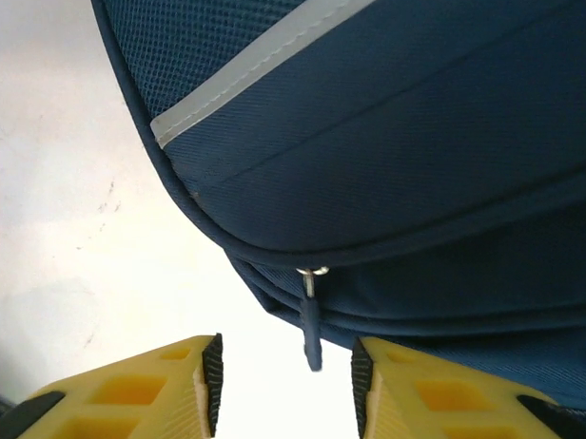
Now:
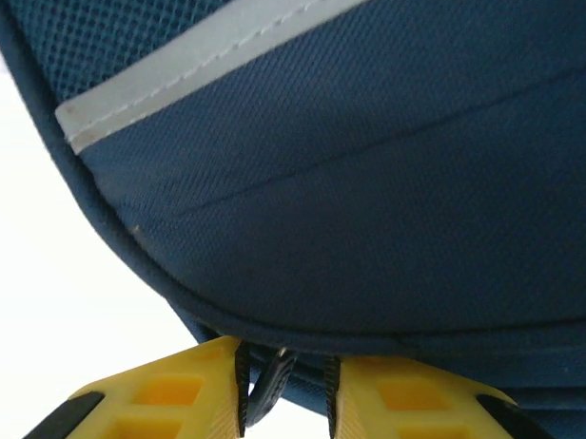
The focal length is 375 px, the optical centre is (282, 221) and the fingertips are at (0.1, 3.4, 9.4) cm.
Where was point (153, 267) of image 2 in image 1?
[205, 218]
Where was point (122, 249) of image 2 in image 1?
[186, 209]
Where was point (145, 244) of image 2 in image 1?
[201, 204]
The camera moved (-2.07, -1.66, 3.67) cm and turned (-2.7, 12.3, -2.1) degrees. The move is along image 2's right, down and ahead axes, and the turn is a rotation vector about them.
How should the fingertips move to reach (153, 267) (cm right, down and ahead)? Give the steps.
In image 1: (205, 218)
Lens distortion: small
Corrected for the turn = (205, 218) rotated by (2.7, -12.3, 2.1) degrees = (116, 195)
Disparity in y = 195 − 267 = -72 px
Pixels from centre = 195 − 221 = -26 px
Depth = (focal length × move down − pixels from centre × move ahead) / disparity = (375 × (-1.66) − (-26) × 3.67) / (-72) = (-622.5 − (-95.42)) / (-72) = -527.08 / (-72) = 7.3 cm
Right of the camera = (x − centre x) × depth / focal length = (153 − 282) × 7.3 / 375 = -2.5 cm
Down from the camera = (y − centre y) × depth / focal length = (267 − 221) × 7.3 / 375 = 0.9 cm
From the fingertips = (right, down, depth) − fingertips = (-2.5, 0.9, 7.3) − (0.1, 3.4, 9.4) = (-2.6, -2.5, -2.1) cm
Would the fingertips close on that exact spot? no
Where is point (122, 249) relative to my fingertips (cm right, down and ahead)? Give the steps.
In image 1: (186, 209)
Lens distortion: small
Corrected for the turn = (186, 209) rotated by (2.7, -12.3, 2.1) degrees = (94, 184)
Disparity in y = 184 − 249 = -65 px
Pixels from centre = 184 − 221 = -37 px
Depth = (focal length × move down − pixels from centre × move ahead) / disparity = (375 × (-1.66) − (-37) × 3.67) / (-65) = (-622.5 − (-135.79)) / (-65) = -486.71 / (-65) = 7.5 cm
Right of the camera = (x − centre x) × depth / focal length = (122 − 282) × 7.5 / 375 = -3.2 cm
Down from the camera = (y − centre y) × depth / focal length = (249 − 221) × 7.5 / 375 = 0.6 cm
From the fingertips = (right, down, depth) − fingertips = (-3.2, 0.6, 7.5) − (0.1, 3.4, 9.4) = (-3.3, -2.8, -1.9) cm
Would the fingertips close on that exact spot? no
